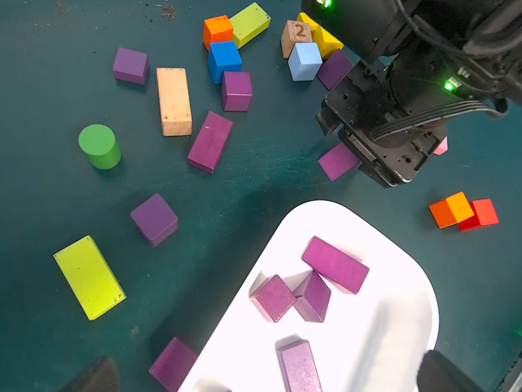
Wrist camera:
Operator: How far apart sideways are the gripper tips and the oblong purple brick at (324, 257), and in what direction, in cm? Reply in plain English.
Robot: My estimate is 5.8 cm right.
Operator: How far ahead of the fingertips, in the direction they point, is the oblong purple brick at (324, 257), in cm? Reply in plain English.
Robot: Roughly 17.6 cm.
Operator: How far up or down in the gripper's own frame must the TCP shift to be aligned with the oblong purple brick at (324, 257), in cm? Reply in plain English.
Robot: Go 10.7 cm down.
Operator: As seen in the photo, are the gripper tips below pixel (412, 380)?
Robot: No.
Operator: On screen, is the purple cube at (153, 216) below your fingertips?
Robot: No.
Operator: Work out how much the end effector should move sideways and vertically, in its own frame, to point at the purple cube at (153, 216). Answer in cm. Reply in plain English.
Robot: It's 9.8 cm left and 5.2 cm down.
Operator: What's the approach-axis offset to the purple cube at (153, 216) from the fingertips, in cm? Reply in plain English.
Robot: 16.0 cm along the approach axis.
